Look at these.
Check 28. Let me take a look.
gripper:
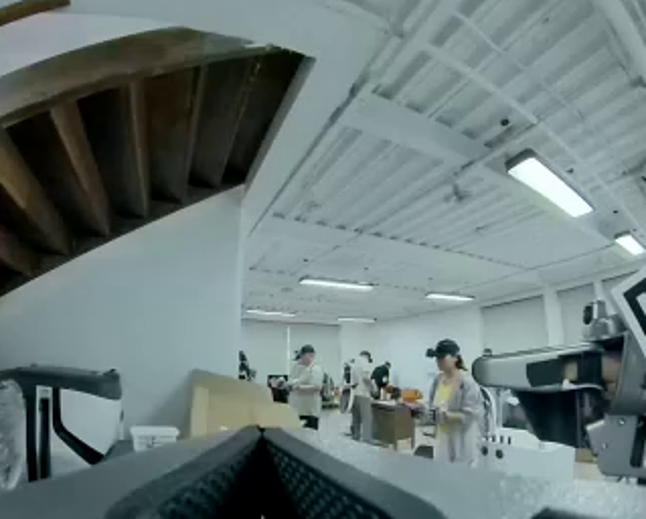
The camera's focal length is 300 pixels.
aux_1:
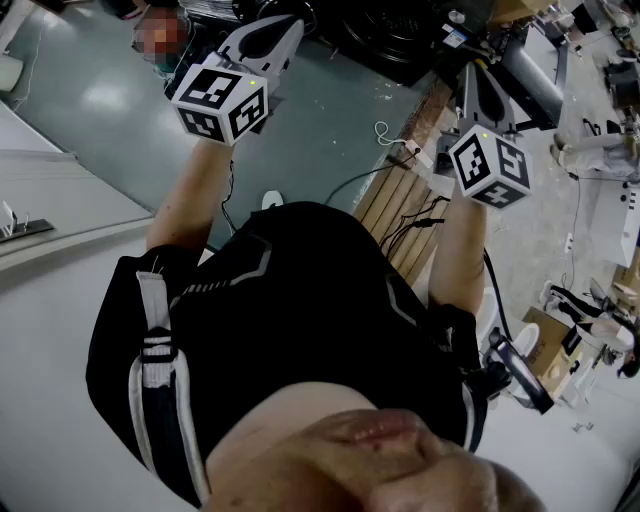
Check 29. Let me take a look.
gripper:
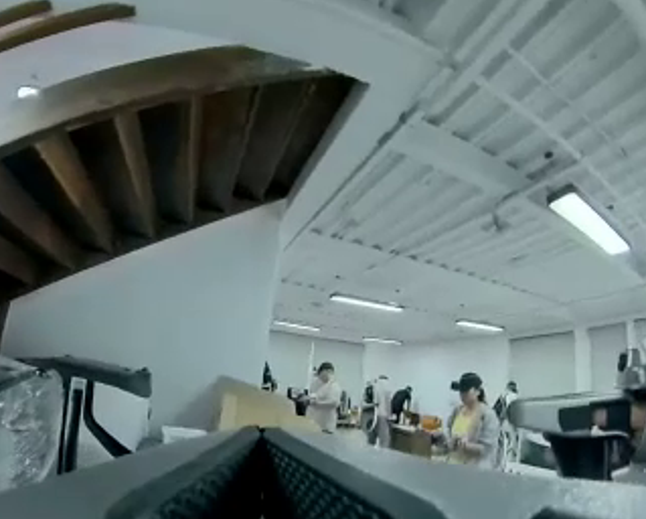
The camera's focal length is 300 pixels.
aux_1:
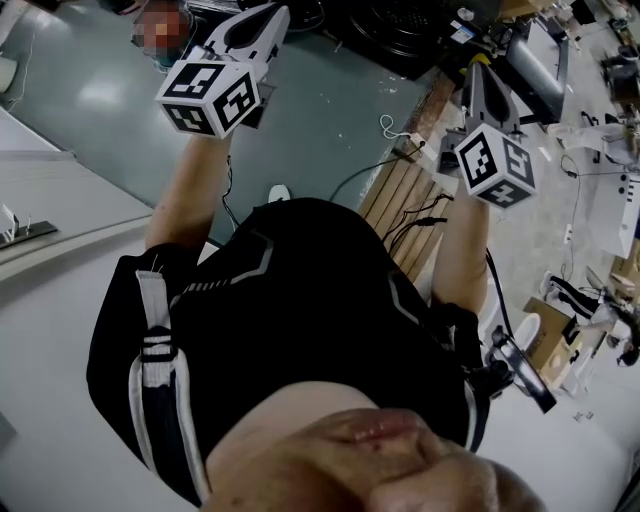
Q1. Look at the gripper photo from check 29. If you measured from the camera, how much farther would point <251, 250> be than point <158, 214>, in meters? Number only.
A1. 0.42

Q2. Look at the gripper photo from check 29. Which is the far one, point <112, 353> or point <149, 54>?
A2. point <112, 353>

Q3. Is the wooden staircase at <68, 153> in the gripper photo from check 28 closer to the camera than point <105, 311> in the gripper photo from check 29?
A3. yep

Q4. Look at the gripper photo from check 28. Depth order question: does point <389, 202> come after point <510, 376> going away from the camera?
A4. yep

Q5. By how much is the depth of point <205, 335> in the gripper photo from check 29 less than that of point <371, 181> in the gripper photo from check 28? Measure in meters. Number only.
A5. 0.64

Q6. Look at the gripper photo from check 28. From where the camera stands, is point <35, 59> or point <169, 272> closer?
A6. point <35, 59>

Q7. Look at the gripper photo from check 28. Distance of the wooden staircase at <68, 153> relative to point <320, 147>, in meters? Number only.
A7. 1.26

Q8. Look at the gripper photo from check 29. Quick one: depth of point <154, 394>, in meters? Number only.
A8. 1.62

